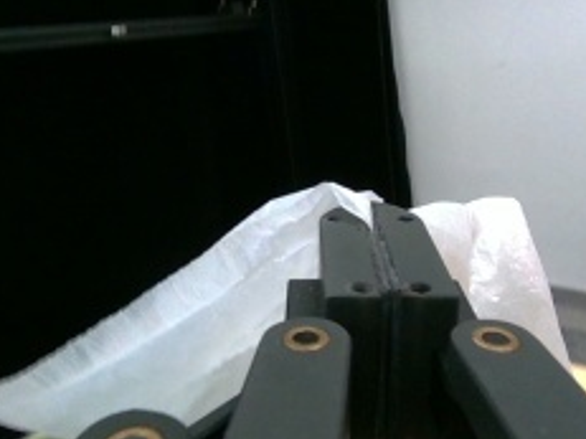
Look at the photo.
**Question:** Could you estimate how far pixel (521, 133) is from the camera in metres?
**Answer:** Roughly 1.76m

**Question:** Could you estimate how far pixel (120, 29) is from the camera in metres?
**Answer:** Roughly 1.23m

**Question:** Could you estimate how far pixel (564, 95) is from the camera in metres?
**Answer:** Roughly 1.65m

